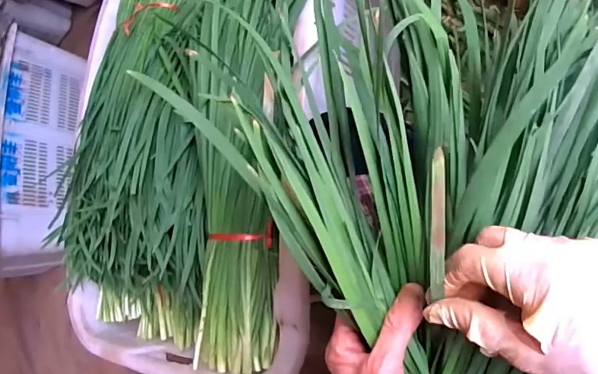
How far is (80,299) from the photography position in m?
0.709

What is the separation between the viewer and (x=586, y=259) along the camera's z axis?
0.202 metres

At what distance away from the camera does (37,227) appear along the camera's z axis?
1.040 metres

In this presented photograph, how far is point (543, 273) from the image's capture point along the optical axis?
0.640 feet

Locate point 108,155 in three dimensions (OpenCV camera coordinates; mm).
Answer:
(-281, -53, 641)

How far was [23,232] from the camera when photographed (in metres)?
0.999

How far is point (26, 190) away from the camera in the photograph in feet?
3.632

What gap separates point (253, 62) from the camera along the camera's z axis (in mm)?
513

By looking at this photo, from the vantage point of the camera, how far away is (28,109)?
117.7 centimetres

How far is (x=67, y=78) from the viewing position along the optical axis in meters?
1.335
